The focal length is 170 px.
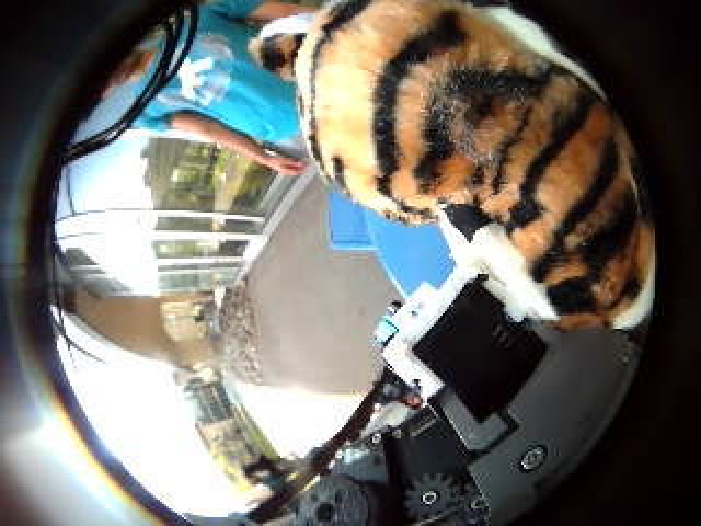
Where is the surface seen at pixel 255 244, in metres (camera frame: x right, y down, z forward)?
(-1.656, -0.240, 2.713)

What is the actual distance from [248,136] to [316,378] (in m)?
2.645

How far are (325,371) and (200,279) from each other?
11.140 feet

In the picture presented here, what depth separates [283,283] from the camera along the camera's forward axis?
7.893ft

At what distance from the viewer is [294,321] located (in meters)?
2.249

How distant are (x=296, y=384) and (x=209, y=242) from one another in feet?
9.427

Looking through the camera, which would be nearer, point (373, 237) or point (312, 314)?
point (373, 237)

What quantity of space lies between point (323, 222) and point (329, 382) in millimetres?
2010

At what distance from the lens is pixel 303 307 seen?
2097 mm

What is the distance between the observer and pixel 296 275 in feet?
7.089

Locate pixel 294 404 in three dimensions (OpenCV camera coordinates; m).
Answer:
(-1.065, 2.931, 2.503)

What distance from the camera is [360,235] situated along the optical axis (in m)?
0.922

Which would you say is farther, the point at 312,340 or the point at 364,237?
the point at 312,340

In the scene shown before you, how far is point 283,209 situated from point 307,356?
6.935 feet

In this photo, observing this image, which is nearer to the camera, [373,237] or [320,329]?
[373,237]

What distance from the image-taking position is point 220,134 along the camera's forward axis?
1.359 feet

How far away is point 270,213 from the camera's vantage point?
2208 millimetres

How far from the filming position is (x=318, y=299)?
188.2 centimetres

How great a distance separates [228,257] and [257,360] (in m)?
2.869

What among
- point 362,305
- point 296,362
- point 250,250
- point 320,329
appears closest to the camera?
point 362,305

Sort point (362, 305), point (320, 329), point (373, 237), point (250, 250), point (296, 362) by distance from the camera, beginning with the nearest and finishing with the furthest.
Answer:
point (373, 237), point (362, 305), point (320, 329), point (296, 362), point (250, 250)

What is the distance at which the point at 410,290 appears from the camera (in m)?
0.452

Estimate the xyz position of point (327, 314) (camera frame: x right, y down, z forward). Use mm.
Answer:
(-231, 639, 1797)
